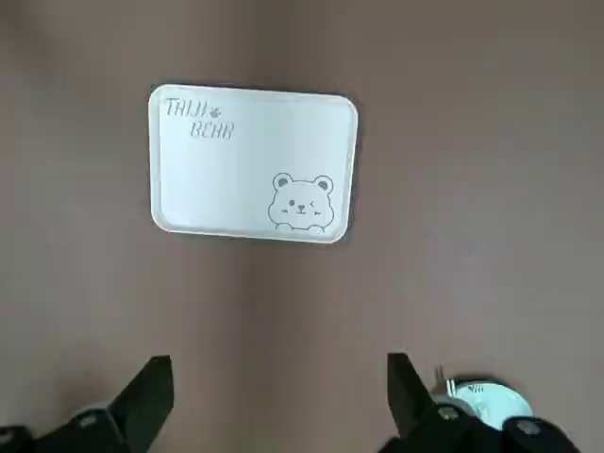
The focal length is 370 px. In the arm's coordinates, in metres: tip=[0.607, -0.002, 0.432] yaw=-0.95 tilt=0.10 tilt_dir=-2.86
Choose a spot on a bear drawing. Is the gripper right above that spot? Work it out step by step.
Bear drawing: at (300, 207)
Going straight down, the gripper lands at: (307, 205)
Offset right in the image ≈ -0.012 m
Offset up in the image ≈ -0.003 m
Image right, in the arm's axes = (cos(yaw), sin(yaw)) = (cos(-0.95), sin(-0.95)) = (0.582, -0.813)
Image up, in the arm's axes = (-sin(yaw), cos(yaw)) = (0.813, 0.582)
Move = offset right × image right + offset up × image up = -0.012 × (0.582, -0.813) + (-0.003) × (0.813, 0.582) = (-0.009, 0.008) m
Goal = tip + move = (0.607, -0.002) + (-0.009, 0.008) = (0.598, 0.006) m
Distance to move = √((-0.009)² + 0.008²) = 0.012 m
Lined up (within 0.02 m)? 0.012 < 0.02, so yes
